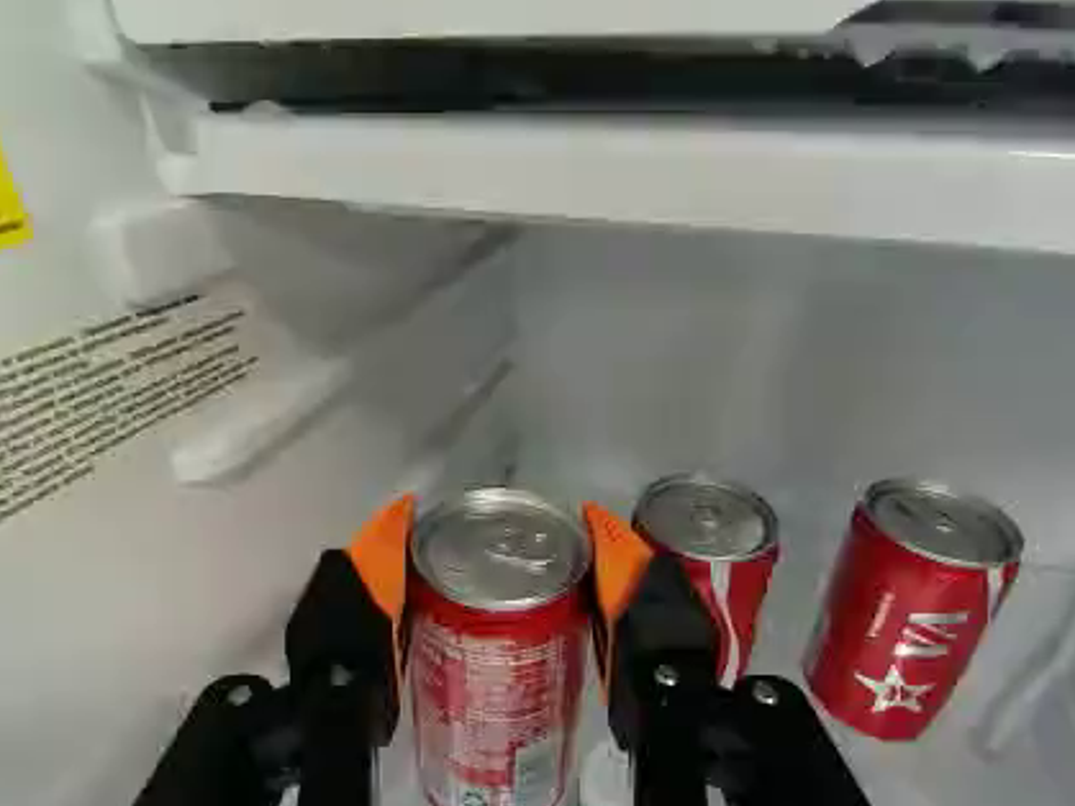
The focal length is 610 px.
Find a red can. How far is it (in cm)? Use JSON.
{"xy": [927, 565], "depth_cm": 22.6}
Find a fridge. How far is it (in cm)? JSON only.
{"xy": [573, 142], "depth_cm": 10.9}
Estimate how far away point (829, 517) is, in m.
0.416
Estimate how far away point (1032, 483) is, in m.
0.363
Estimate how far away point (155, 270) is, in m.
0.139
